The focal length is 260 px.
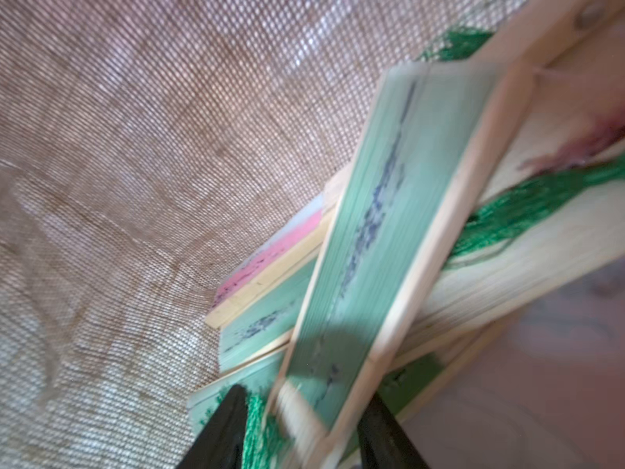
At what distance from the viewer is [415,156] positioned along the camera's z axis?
0.232ft

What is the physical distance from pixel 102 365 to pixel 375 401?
0.156 m

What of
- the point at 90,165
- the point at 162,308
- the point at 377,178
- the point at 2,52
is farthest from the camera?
the point at 162,308

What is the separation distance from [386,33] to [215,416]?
0.468 feet

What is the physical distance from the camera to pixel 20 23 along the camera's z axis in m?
0.100

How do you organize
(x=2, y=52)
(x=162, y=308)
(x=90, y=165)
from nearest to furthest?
(x=2, y=52) → (x=90, y=165) → (x=162, y=308)

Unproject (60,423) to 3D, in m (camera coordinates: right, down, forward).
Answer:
(-0.128, 0.089, 0.124)

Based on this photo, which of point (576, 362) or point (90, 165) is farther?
point (90, 165)

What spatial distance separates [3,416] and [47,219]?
0.304 feet

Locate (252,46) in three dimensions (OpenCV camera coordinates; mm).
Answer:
(-25, -74, 112)

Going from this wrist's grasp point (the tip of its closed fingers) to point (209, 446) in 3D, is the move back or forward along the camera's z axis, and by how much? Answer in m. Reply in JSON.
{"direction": "back", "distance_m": 0.030}

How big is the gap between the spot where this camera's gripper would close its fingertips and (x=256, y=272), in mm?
84

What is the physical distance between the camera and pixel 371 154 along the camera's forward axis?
8.3 centimetres

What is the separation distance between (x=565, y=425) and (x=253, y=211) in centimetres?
16.0

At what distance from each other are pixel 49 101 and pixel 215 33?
0.276 ft

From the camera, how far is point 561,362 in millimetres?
87

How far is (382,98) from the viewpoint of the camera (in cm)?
8.3

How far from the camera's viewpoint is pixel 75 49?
0.106m

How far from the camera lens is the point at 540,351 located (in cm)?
9.1

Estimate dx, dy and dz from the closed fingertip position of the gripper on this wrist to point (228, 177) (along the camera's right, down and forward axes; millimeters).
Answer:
(-45, -85, 59)

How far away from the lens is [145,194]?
0.154 m

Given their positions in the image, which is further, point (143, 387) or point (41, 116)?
point (143, 387)

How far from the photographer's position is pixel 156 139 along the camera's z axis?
0.134 meters

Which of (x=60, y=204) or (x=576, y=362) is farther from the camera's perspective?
(x=60, y=204)

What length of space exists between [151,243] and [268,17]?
0.481 feet

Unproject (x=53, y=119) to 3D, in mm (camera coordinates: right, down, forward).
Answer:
(-125, -52, 123)

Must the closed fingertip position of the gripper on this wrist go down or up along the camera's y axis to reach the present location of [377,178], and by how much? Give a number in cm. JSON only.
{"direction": "up", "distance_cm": 7.0}
